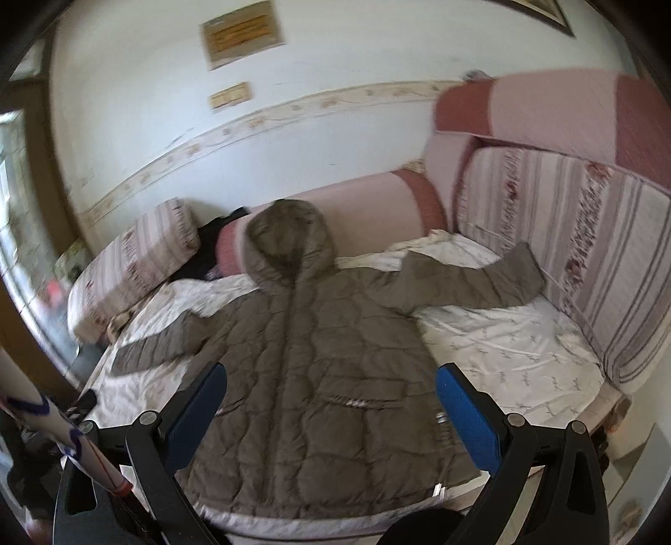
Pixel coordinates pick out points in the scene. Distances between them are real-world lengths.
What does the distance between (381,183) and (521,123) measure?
515 millimetres

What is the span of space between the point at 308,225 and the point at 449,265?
42.3 cm

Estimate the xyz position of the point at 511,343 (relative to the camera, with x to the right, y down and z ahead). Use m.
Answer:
(0.315, 0.096, 0.365)

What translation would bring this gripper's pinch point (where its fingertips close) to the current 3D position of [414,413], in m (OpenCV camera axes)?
(0.114, 0.135, 0.184)

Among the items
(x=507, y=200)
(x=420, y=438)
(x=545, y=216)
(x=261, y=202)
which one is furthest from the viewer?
(x=261, y=202)

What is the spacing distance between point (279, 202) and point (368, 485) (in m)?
0.726

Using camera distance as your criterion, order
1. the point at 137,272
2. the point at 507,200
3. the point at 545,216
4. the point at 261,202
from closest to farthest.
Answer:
1. the point at 545,216
2. the point at 507,200
3. the point at 137,272
4. the point at 261,202

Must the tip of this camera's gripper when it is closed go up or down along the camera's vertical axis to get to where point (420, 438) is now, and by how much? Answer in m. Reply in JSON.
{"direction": "down", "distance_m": 0.156}

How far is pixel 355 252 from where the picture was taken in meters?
0.829

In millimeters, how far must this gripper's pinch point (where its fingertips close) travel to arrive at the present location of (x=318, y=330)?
404

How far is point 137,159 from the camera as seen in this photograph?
0.813 meters

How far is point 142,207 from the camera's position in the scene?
929 mm

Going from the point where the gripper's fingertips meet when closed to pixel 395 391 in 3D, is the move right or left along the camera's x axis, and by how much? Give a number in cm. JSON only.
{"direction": "right", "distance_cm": 9.5}

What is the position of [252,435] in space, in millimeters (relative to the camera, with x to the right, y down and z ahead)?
(-128, 236, 353)

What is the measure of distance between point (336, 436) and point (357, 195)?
2.350 feet

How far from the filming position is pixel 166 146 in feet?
2.688

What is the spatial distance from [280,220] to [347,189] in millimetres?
263

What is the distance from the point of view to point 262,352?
0.514 metres

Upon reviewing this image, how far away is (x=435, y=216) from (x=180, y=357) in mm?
895

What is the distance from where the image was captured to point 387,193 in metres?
0.800

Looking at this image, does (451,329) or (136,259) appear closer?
(451,329)

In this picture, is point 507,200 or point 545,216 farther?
point 507,200

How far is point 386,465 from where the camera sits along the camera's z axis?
0.860 feet

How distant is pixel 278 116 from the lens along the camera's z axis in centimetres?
84.6

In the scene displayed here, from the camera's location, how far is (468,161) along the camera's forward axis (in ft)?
2.131

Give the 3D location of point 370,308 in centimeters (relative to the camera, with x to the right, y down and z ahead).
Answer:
(8.1, 4.0, 52.7)

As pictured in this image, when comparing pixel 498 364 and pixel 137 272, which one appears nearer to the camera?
pixel 498 364
